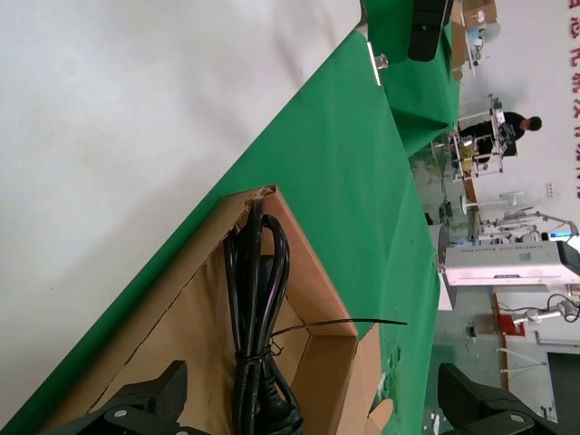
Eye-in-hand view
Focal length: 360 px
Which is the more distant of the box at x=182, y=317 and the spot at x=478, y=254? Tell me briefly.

Looks like the spot at x=478, y=254.

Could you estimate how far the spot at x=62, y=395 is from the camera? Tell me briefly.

Around 16.4 cm.

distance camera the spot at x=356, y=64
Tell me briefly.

I'd say 54.7 cm.

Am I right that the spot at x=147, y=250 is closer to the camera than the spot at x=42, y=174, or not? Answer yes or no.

No

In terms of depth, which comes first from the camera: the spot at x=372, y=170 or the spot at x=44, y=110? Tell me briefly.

The closer one is the spot at x=44, y=110.

